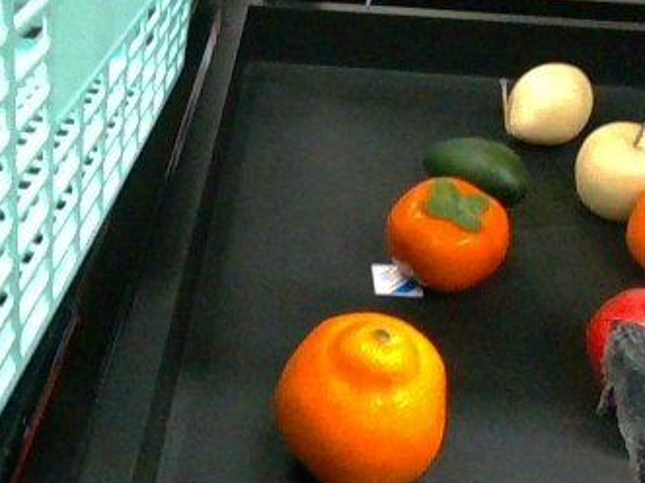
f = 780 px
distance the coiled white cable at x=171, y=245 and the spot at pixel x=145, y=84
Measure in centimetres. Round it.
This image doesn't seem to have a coiled white cable in it.
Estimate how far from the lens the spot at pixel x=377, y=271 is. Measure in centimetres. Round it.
approximately 64 centimetres
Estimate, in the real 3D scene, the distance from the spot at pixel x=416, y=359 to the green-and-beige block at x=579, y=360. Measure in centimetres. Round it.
I don't see a green-and-beige block.
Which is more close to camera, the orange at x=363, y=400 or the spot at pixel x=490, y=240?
the orange at x=363, y=400
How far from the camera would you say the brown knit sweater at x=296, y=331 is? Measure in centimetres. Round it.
I can't tell, because I don't see any brown knit sweater.
